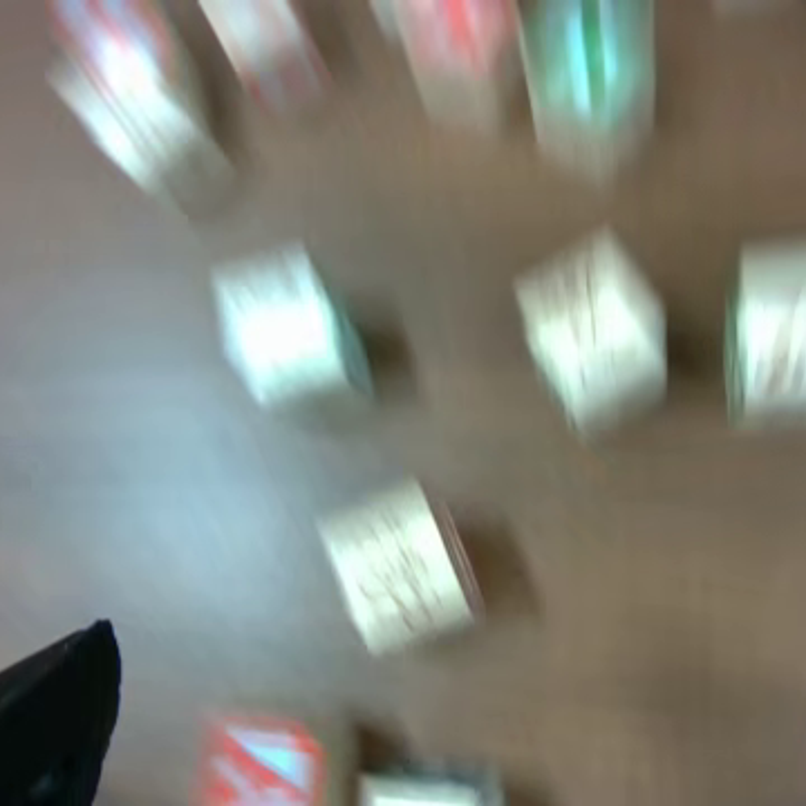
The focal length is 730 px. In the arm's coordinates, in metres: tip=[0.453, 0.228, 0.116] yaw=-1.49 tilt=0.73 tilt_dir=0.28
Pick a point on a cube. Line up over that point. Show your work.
Cube: at (800, 343)
Going straight down, the gripper lands at: (542, 637)
Error right in the image ≈ 0.072 m
Error up in the image ≈ 0.076 m
Image right, in the arm's axes = (cos(yaw), sin(yaw)) = (cos(-1.49), sin(-1.49)) = (0.081, -0.997)
Image up, in the arm's axes = (-sin(yaw), cos(yaw)) = (0.997, 0.081)
Move = error right · image right + error up · image up = 0.072 · (0.081, -0.997) + 0.076 · (0.997, 0.081) = (0.082, -0.066) m
Target = tip + move = (0.453, 0.228) + (0.082, -0.066) = (0.535, 0.162) m
Length of the move = √(0.082² + (-0.066)²) = 0.105 m
Lined up before the move (within 0.02 m)? 0.105 ≥ 0.02, so no
